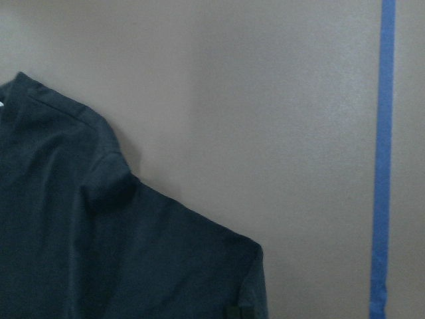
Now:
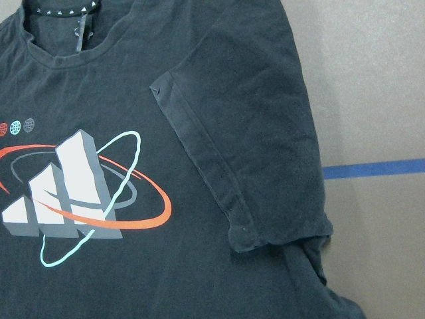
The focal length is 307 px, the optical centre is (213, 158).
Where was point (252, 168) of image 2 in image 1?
out of view
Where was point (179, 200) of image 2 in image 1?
out of view
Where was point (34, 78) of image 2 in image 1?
out of view
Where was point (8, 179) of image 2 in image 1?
out of view
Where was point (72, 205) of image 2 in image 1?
out of view
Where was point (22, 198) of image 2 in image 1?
out of view
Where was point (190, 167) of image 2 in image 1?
out of view
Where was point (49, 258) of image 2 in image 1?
out of view
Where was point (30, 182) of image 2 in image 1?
out of view
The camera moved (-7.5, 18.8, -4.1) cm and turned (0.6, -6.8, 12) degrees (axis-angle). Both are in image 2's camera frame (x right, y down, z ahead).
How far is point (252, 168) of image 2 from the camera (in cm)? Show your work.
In image 1: out of view, so can't triangulate
Estimated depth ≈ 24.4 cm
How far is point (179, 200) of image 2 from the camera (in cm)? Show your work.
In image 1: out of view, so can't triangulate
Estimated depth ≈ 27.4 cm
